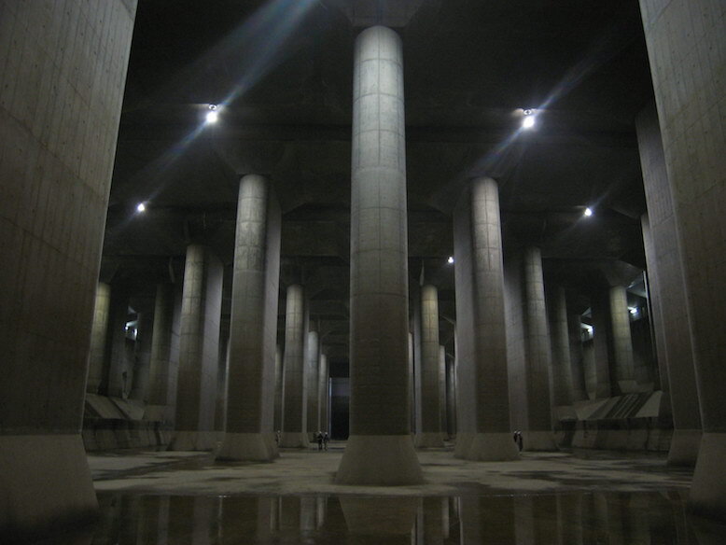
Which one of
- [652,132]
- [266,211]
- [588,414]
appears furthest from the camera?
[588,414]

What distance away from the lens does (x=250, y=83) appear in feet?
63.6

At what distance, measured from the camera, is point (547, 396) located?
31.0 m

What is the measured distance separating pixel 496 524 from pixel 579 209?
2622 cm

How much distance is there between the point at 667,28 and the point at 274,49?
480 inches

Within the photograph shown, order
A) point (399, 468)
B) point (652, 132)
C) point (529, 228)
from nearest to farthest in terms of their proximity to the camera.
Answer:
point (399, 468), point (652, 132), point (529, 228)

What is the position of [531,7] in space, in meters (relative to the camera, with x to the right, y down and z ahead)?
(5.03, -7.90, 16.42)

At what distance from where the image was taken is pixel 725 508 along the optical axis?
689 centimetres

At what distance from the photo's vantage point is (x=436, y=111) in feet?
69.0

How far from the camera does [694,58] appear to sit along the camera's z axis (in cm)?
852

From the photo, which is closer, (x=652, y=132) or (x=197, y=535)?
(x=197, y=535)

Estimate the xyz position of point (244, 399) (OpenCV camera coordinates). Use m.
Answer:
(-4.64, 5.01, 21.64)

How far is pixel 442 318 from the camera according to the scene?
53562 mm

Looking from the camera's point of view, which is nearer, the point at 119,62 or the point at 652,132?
the point at 119,62

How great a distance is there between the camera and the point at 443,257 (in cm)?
3644

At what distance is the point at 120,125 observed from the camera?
863 inches

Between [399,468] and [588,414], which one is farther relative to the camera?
[588,414]

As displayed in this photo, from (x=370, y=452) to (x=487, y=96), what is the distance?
13.7 m

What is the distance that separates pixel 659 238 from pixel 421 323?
22.4 m

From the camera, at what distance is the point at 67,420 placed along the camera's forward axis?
735cm

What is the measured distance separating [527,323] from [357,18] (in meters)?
21.7

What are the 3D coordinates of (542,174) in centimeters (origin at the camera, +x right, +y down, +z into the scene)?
(847, -464, 2595)

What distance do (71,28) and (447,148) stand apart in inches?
682
